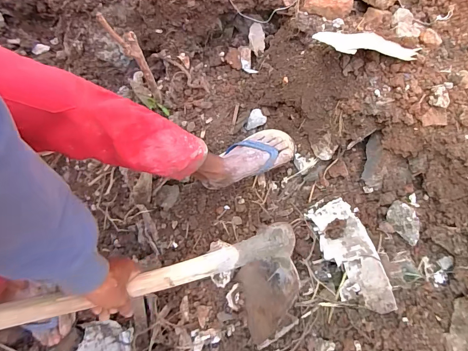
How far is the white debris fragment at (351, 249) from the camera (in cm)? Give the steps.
Edge pixels: (332, 200), (382, 314)
Physical span ≈ 28.5 cm
Apparent span = √((382 − 332)² + (314 − 200)²) = 124 px
Focal length ≈ 320 px
Distance = focal length × physical span ÷ apparent span = 320 × 28.5 ÷ 124 = 73.5 cm
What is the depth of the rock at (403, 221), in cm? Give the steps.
Edge pixels: (388, 208), (419, 237)
Physical span ≈ 9.5 cm
Apparent span = √((419 − 388)² + (237 − 208)²) = 42 px
Distance = focal length × physical span ÷ apparent span = 320 × 9.5 ÷ 42 = 72.4 cm
